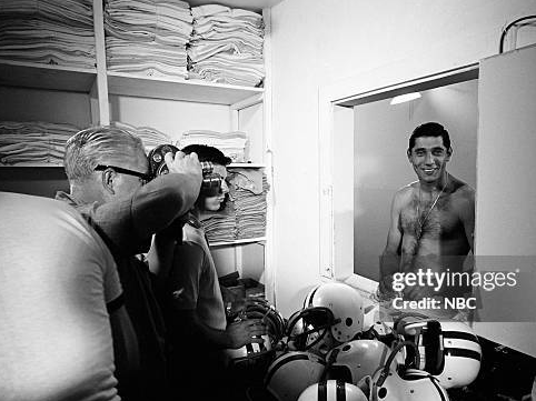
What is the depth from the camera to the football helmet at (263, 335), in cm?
162.9
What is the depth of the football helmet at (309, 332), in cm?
158.6
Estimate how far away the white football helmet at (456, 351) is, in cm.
122.1
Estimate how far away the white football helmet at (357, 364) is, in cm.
135.9
